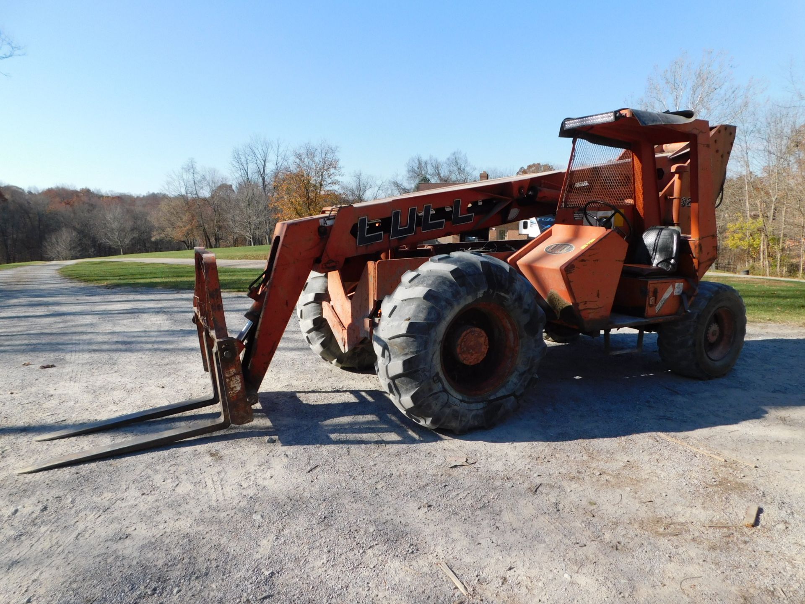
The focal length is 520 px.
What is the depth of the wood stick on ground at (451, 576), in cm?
257.4
